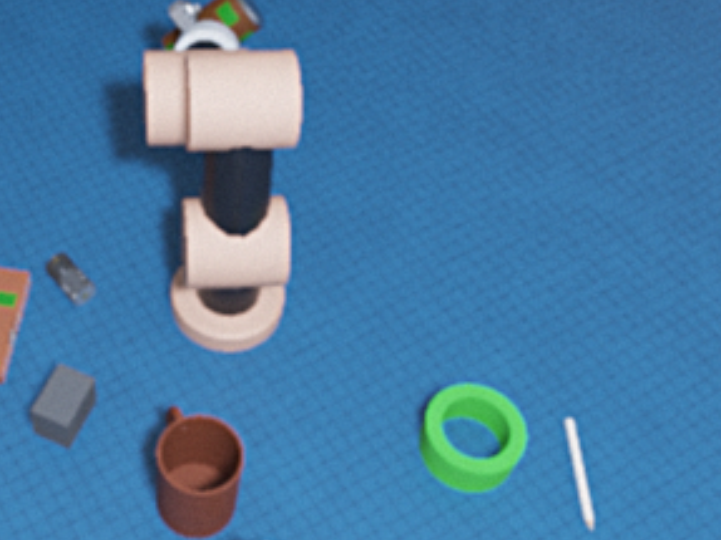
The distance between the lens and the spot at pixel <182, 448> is 1.29 m.
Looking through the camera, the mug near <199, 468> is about 1.33 m away.
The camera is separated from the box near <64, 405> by 1.29 m.
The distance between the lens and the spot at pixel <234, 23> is 1.48 m.
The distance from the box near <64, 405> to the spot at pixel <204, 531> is 0.20 m.
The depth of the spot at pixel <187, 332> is 1.42 m.
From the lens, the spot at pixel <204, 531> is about 1.27 m away.
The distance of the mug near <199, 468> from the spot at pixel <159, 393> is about 0.11 m.
